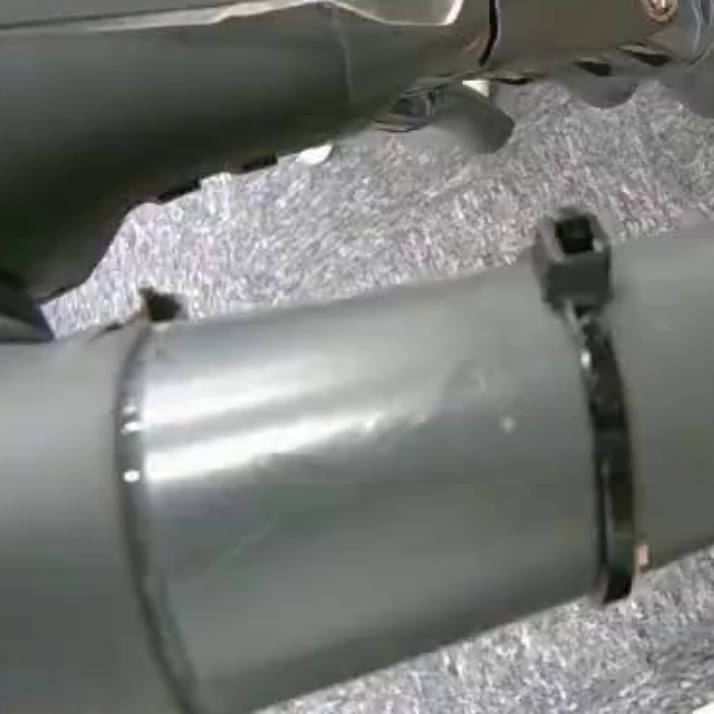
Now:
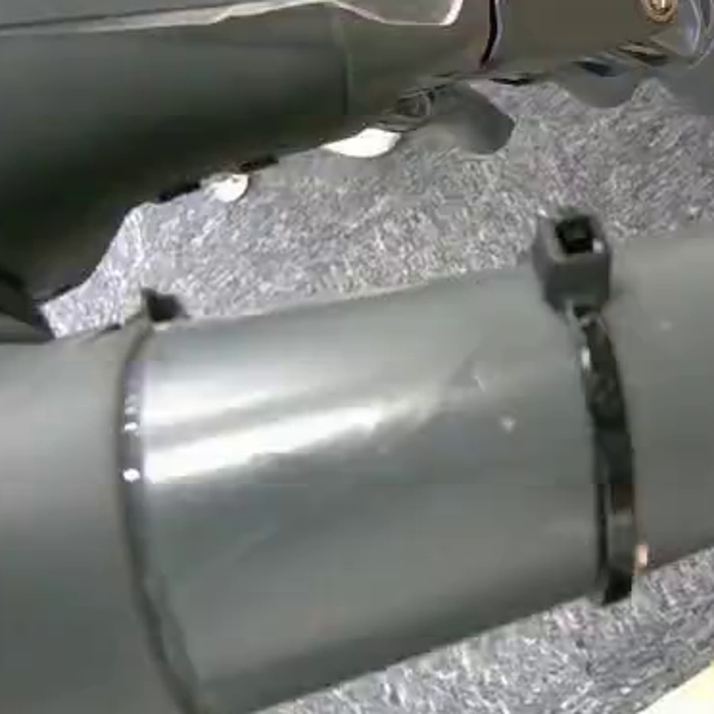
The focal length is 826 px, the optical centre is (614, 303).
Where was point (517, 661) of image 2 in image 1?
[577, 644]
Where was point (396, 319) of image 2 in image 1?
moved
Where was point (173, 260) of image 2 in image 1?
[258, 219]
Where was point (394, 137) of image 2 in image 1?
hidden
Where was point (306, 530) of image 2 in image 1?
moved
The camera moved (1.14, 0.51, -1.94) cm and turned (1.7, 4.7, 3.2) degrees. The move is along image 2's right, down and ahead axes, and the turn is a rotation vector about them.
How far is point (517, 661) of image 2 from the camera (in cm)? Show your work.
In image 1: (577, 644)
Lens distortion: small
Corrected for the turn = (577, 644) rotated by (-1.7, -4.7, -3.2) degrees = (528, 679)
Shift in y = 679 - 661 = 18 px
Pixels from centre = 679 - 303 = 376 px
Depth = (focal length * move down - pixels from centre * move ahead) / shift = (826 * 0.51 - 376 * (-1.94)) / 18 = (421.26 - (-729.44)) / 18 = 1150.7 / 18 = 63.9 cm
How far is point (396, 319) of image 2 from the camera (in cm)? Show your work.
In image 1: it moved, so can't triangulate
Estimated depth: about 9.6 cm
